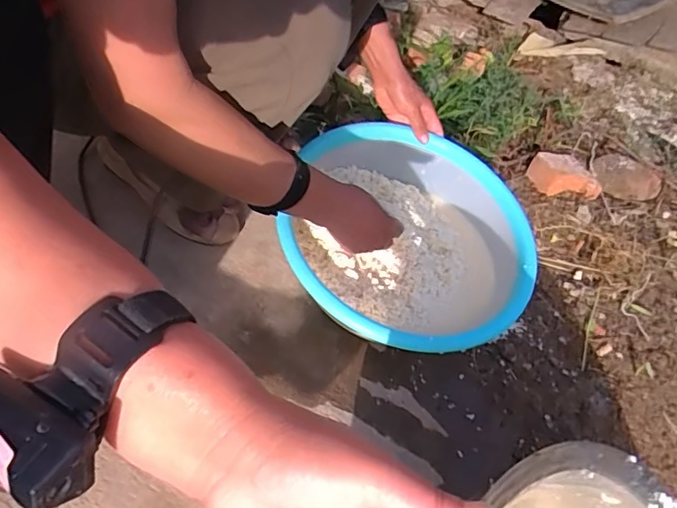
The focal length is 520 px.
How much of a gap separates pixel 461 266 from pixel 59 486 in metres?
0.647

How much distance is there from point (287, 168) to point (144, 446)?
32.4cm

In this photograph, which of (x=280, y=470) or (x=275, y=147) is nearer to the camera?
(x=280, y=470)

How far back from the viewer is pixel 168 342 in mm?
255

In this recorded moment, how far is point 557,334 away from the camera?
2.658 feet

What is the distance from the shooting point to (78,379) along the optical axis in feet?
0.810

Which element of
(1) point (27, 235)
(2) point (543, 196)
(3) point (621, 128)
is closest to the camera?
(1) point (27, 235)

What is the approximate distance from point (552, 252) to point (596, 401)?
0.922 ft

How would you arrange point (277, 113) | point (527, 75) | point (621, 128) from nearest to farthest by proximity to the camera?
point (277, 113) < point (621, 128) < point (527, 75)

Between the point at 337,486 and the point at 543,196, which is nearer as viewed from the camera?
the point at 337,486

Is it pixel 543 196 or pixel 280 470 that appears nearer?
pixel 280 470

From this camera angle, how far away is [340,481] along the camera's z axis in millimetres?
230

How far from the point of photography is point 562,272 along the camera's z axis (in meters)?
0.893

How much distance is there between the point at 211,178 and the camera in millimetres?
501

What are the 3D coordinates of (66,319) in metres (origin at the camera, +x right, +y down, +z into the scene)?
(-0.132, 0.031, 0.253)

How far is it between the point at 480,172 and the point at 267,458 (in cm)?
69.2

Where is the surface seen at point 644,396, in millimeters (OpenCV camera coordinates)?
(449, 209, 757)

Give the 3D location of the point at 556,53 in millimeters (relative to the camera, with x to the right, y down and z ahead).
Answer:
(565, -519, 1342)

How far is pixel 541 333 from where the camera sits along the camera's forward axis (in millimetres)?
811

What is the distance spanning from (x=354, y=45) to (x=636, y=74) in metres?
0.805

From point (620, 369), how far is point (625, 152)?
1.644 ft

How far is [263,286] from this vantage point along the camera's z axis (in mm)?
756

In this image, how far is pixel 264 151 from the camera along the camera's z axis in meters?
0.505
